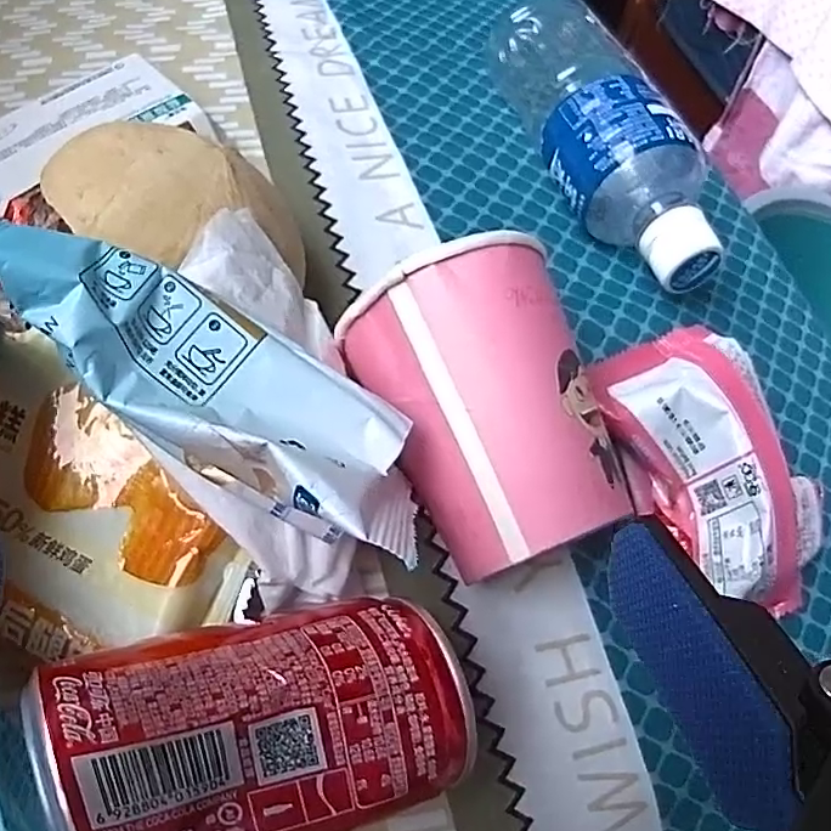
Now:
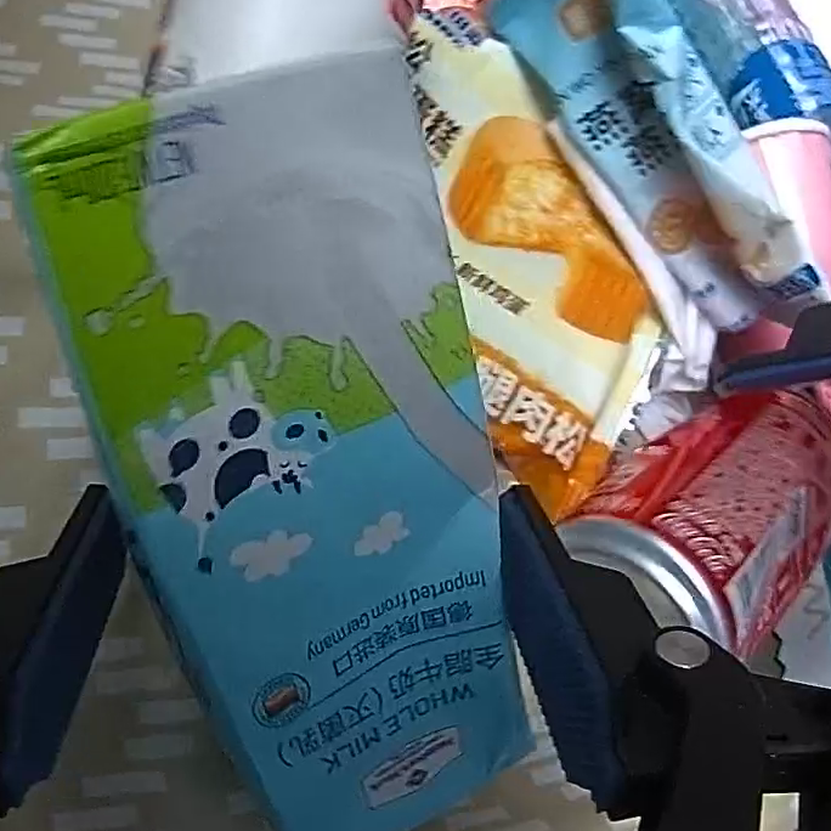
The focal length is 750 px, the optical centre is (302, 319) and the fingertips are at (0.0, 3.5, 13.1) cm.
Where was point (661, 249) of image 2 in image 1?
[214, 483]
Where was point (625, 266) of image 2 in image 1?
[186, 506]
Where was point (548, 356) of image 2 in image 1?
[106, 611]
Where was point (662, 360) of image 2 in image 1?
[256, 586]
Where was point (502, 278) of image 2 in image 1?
[70, 541]
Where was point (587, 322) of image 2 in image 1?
[147, 570]
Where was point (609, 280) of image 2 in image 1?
[172, 522]
